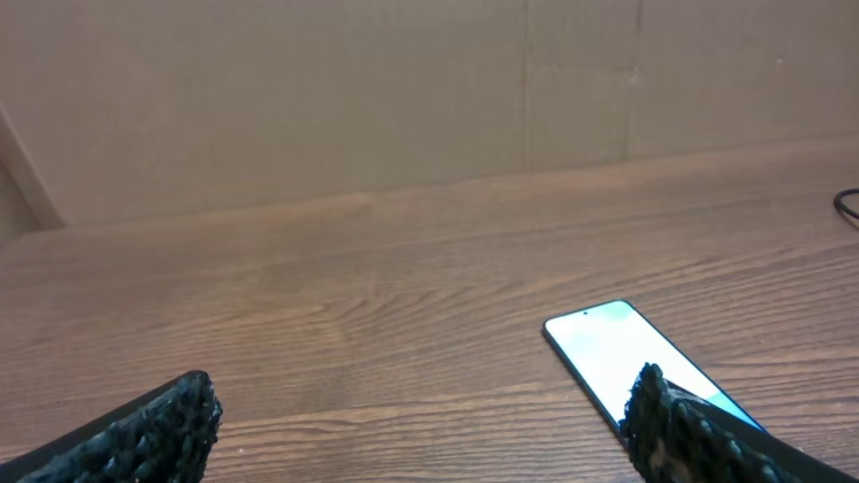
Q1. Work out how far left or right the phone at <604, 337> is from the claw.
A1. 129 millimetres right

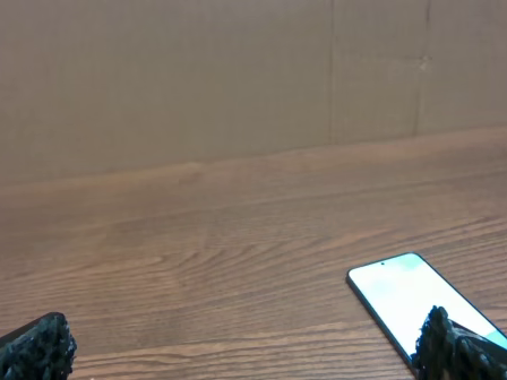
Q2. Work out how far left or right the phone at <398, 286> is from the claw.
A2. 128 millimetres right

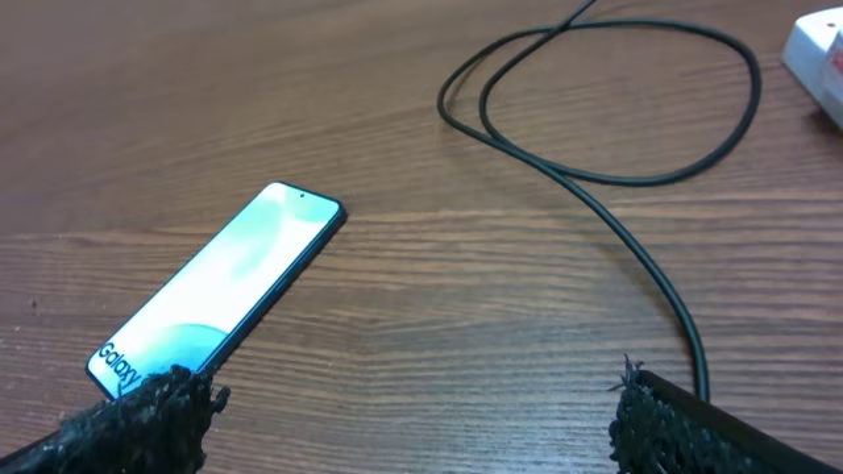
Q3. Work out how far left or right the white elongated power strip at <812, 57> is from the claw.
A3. 214 millimetres right

